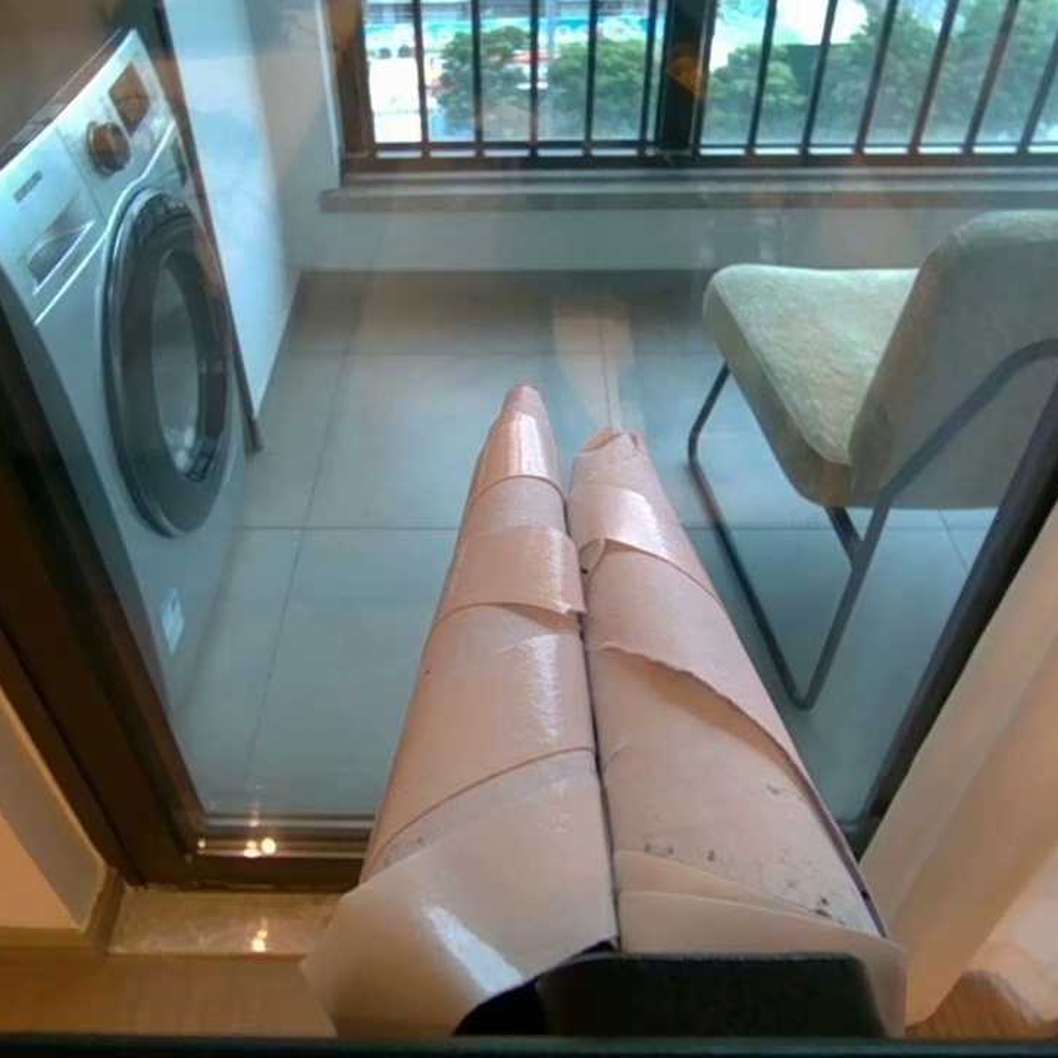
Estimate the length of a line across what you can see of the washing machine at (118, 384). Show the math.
Actual size: about 17.6 cm
Edge pixels: (44, 413), (234, 339)
Size in the image = sqrt((234 - 44)^2 + (413 - 339)^2) = 204 px
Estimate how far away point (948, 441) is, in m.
0.81
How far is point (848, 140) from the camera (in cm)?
64.8
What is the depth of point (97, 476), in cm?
90.3
